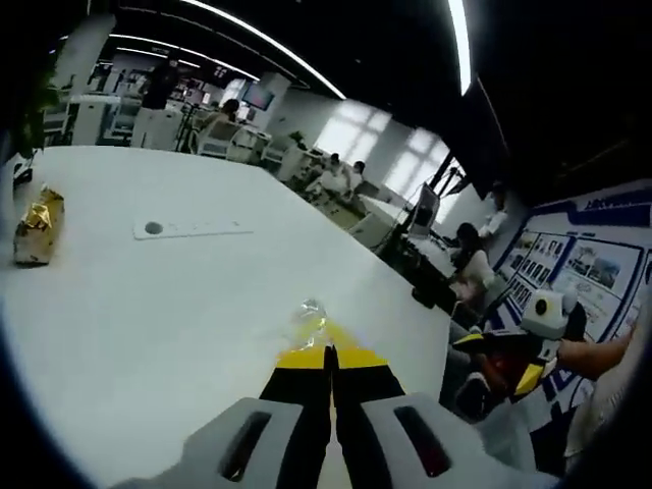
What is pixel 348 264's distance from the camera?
63.8 centimetres

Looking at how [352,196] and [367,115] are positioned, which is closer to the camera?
[352,196]

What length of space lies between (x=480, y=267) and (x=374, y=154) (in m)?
3.992

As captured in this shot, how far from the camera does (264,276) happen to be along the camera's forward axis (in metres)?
0.397

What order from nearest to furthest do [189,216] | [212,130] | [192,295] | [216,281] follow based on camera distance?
1. [192,295]
2. [216,281]
3. [189,216]
4. [212,130]

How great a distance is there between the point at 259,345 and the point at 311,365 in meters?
0.219

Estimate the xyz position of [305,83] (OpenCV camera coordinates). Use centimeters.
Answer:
(-73.3, -466.4, 494.0)

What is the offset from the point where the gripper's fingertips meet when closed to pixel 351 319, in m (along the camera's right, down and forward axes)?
(0.046, 0.101, 0.294)

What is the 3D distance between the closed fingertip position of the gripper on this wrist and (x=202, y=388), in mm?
181

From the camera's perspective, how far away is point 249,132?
319.8cm

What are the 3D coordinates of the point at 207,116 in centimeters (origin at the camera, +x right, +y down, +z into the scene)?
(-159.8, -165.8, 210.3)

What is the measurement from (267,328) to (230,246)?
206 mm

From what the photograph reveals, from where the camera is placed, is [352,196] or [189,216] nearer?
[189,216]

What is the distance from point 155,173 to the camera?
0.472 m

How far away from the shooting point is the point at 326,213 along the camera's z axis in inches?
146.86

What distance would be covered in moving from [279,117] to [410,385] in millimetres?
6964

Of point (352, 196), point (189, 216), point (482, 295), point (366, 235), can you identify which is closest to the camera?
point (189, 216)

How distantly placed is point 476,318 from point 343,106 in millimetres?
5562

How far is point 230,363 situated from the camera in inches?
8.54

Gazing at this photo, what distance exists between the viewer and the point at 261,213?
2.062ft

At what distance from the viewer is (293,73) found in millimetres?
4506

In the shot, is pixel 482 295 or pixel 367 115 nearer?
pixel 482 295

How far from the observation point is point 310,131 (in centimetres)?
530.5

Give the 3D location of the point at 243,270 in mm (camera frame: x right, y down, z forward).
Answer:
(-161, 48, 378)

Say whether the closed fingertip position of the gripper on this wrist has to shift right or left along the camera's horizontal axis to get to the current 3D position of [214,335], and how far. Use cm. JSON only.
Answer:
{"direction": "left", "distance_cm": 15.0}

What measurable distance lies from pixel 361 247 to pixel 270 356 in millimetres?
617

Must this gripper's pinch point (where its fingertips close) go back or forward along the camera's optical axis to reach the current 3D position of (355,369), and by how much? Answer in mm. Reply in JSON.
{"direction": "back", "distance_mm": 52}
